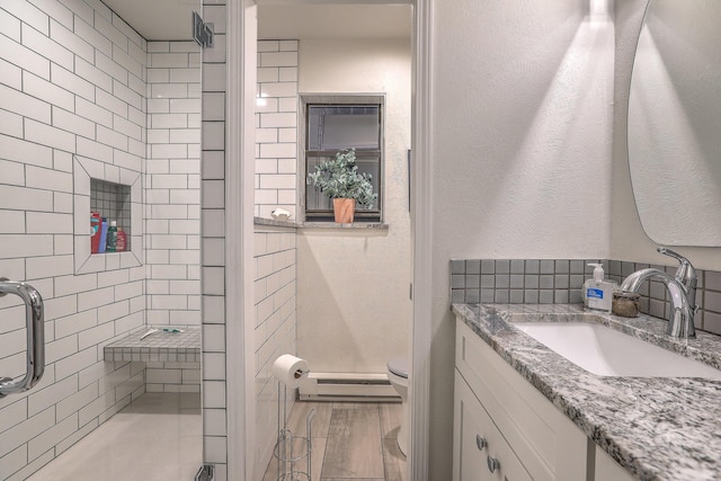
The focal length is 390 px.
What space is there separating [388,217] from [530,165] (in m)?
1.42

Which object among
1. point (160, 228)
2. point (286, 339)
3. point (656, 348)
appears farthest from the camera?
point (286, 339)

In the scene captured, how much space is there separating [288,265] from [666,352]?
2006 mm

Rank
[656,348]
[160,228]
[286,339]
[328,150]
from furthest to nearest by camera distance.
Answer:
[328,150] → [286,339] → [160,228] → [656,348]

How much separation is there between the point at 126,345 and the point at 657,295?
1.74m

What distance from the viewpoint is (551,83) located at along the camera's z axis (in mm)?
1464

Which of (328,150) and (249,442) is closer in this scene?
(249,442)

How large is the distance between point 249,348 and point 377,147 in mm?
1916

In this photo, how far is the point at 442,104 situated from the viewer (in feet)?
4.84

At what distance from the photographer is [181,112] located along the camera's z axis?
55.9 inches

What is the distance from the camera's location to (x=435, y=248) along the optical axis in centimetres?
150

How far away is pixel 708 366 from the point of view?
32.8 inches

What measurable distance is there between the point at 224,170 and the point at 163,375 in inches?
31.5

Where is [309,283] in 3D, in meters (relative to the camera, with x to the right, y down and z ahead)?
(-0.37, 0.31, 2.82)

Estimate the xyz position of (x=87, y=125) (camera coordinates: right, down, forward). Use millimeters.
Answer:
(-782, -329, 1114)

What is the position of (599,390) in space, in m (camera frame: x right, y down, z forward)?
(0.40, 0.25, 0.65)

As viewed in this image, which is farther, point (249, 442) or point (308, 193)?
point (308, 193)

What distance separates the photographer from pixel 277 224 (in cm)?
210

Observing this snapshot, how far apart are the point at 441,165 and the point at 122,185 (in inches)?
43.5

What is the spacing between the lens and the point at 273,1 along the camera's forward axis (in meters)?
1.50

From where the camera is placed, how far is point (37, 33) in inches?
38.1

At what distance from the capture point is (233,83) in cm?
145

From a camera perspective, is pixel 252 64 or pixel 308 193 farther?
pixel 308 193
